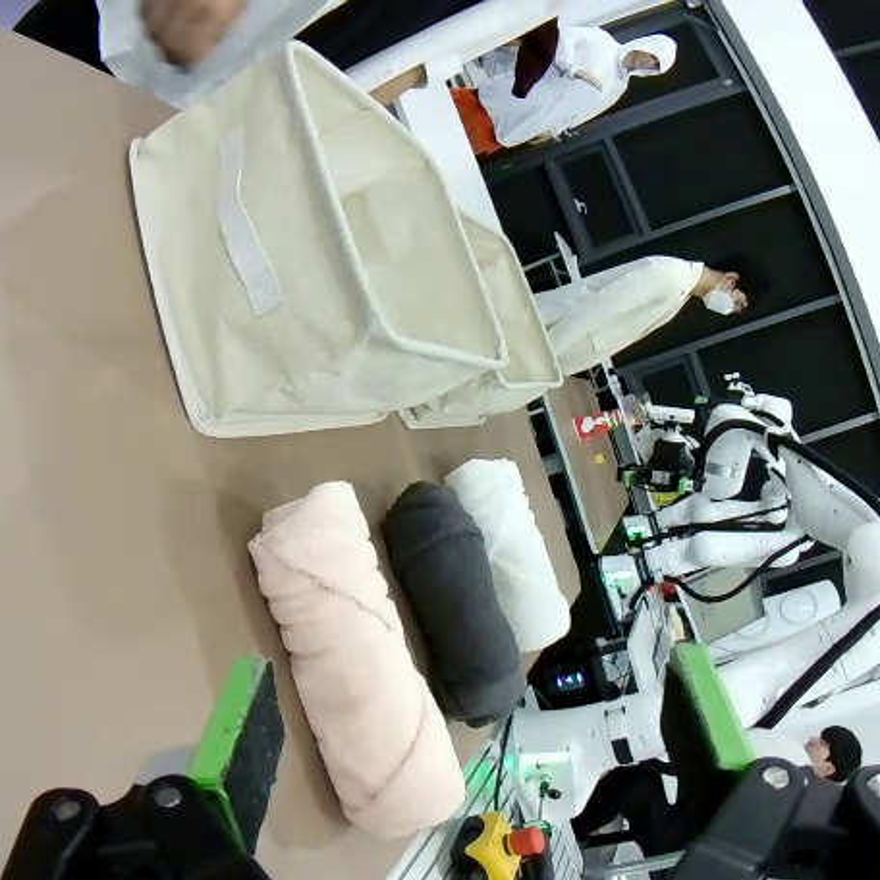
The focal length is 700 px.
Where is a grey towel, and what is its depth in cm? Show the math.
Position in the image: (435, 541)
Opposite edges: (415, 483), (491, 720)
Span in the image = sqrt((491 - 415)^2 + (720 - 483)^2) = 249 px
Physical span ≈ 20.7 cm
Depth = focal length * physical span / span in the image = 700 * 20.7 / 249 = 58.2 cm
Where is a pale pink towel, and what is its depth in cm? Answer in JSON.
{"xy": [379, 724], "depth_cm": 38.0}
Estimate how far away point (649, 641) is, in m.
2.38
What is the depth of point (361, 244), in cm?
64.1
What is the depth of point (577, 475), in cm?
215.6
